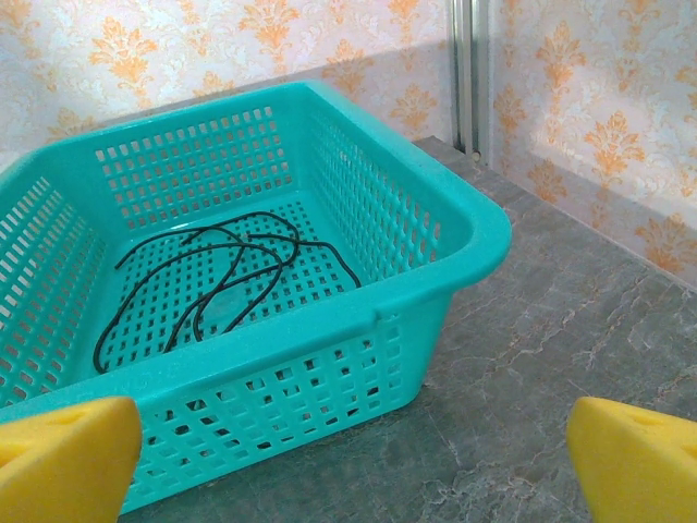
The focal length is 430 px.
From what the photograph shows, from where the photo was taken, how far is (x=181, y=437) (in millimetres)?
156

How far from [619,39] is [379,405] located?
320 millimetres

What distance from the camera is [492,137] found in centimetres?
50.8

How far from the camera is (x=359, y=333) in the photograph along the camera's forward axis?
0.12 m

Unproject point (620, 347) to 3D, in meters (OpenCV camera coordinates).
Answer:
(0.143, 0.047, 0.225)

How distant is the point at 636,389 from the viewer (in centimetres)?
20.4

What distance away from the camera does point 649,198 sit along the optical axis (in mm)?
332

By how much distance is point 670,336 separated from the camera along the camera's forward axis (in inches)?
8.86

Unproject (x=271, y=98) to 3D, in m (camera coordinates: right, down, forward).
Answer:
(-0.077, -0.152, 0.404)

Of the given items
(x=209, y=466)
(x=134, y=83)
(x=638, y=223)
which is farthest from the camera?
(x=134, y=83)

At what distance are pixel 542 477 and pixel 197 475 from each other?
0.487 feet

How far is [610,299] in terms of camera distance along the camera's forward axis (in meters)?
0.25

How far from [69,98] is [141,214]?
0.13 meters

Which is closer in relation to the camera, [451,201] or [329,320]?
[329,320]

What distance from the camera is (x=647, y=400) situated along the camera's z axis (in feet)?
0.65

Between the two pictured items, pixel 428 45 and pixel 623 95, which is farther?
pixel 428 45

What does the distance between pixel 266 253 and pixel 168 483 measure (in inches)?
7.97
